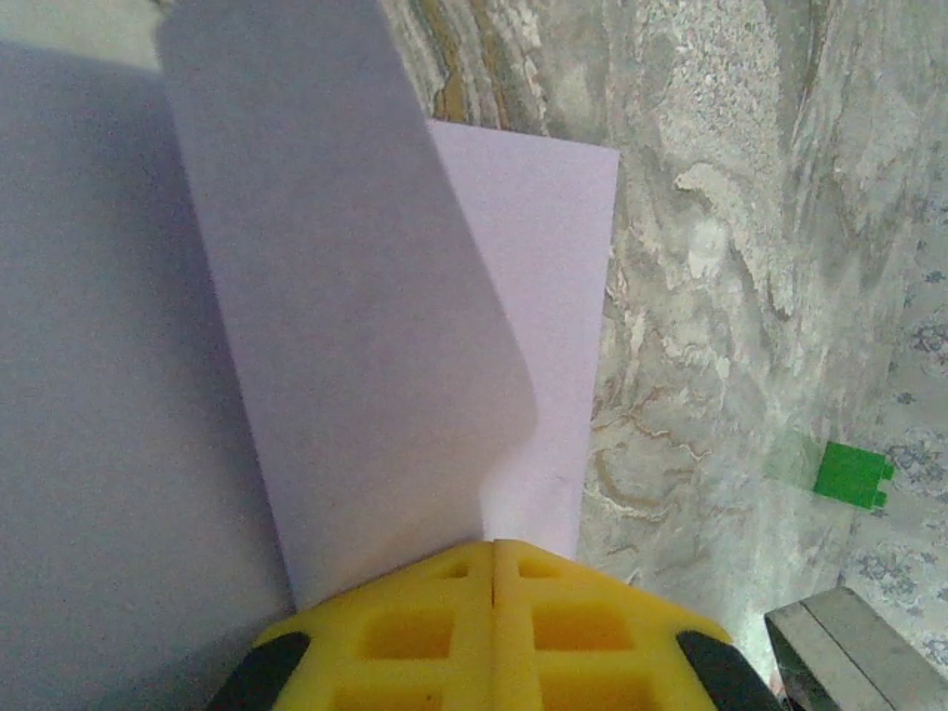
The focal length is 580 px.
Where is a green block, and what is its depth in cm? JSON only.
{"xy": [850, 474], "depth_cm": 32.5}
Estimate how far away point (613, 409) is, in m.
0.123
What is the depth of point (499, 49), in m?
0.077
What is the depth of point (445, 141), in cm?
7.2
